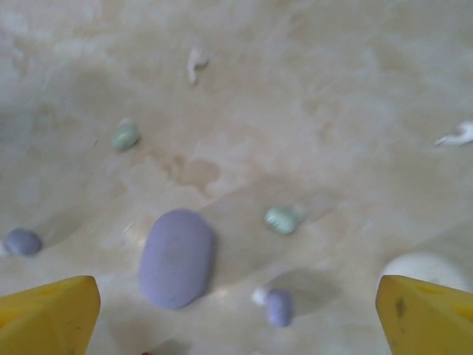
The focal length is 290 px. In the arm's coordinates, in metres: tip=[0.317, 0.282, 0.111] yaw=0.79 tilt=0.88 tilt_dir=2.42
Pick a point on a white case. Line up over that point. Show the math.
White case: at (425, 270)
Spot straight below the gripper: (253, 297)
Offset right in the image ≈ 0.101 m
Offset up in the image ≈ 0.013 m
Image right, in the arm's axes = (cos(yaw), sin(yaw)) = (cos(0.79), sin(0.79)) = (0.704, 0.710)
Image up, in the arm's axes = (-sin(yaw), cos(yaw)) = (-0.710, 0.704)
Move = offset right × image right + offset up × image up = 0.101 × (0.704, 0.710) + 0.013 × (-0.710, 0.704) = (0.062, 0.081) m
New position = tip + move = (0.317, 0.282) + (0.062, 0.081) = (0.379, 0.363) m
Length of the move = √(0.062² + 0.081²) = 0.102 m
Already lined up (within 0.02 m)? 0.102 ≥ 0.02, so no
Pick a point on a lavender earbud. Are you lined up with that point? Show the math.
Lavender earbud: at (278, 308)
Spot straight below the gripper: (253, 297)
Offset right in the image ≈ 0.015 m
Offset up in the image ≈ -0.006 m
Image right, in the arm's axes = (cos(yaw), sin(yaw)) = (cos(0.79), sin(0.79)) = (0.704, 0.710)
Image up, in the arm's axes = (-sin(yaw), cos(yaw)) = (-0.710, 0.704)
Move = offset right × image right + offset up × image up = 0.015 × (0.704, 0.710) + (-0.006) × (-0.710, 0.704) = (0.015, 0.006) m
New position = tip + move = (0.317, 0.282) + (0.015, 0.006) = (0.332, 0.288) m
Length of the move = √(0.015² + 0.006²) = 0.016 m
Lined up (within 0.02 m)? 0.016 < 0.02, so yes
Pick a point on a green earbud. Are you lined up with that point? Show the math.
Green earbud: at (281, 219)
Spot straight below the gripper: (253, 297)
Offset right in the image ≈ 0.020 m
Offset up in the image ≈ 0.047 m
Image right, in the arm's axes = (cos(yaw), sin(yaw)) = (cos(0.79), sin(0.79)) = (0.704, 0.710)
Image up, in the arm's axes = (-sin(yaw), cos(yaw)) = (-0.710, 0.704)
Move = offset right × image right + offset up × image up = 0.020 × (0.704, 0.710) + 0.047 × (-0.710, 0.704) = (-0.019, 0.047) m
New position = tip + move = (0.317, 0.282) + (-0.019, 0.047) = (0.298, 0.329) m
Length of the move = √((-0.019)² + 0.047²) = 0.051 m
Lined up (within 0.02 m)? 0.051 ≥ 0.02, so no
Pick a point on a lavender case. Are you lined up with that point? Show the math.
Lavender case: at (177, 257)
Spot straight below the gripper: (253, 297)
Offset right in the image ≈ -0.044 m
Offset up in the image ≈ 0.022 m
Image right, in the arm's axes = (cos(yaw), sin(yaw)) = (cos(0.79), sin(0.79)) = (0.704, 0.710)
Image up, in the arm's axes = (-sin(yaw), cos(yaw)) = (-0.710, 0.704)
Move = offset right × image right + offset up × image up = -0.044 × (0.704, 0.710) + 0.022 × (-0.710, 0.704) = (-0.047, -0.016) m
New position = tip + move = (0.317, 0.282) + (-0.047, -0.016) = (0.270, 0.266) m
Length of the move = √((-0.047)² + (-0.016)²) = 0.050 m
Lined up (within 0.02 m)? 0.050 ≥ 0.02, so no
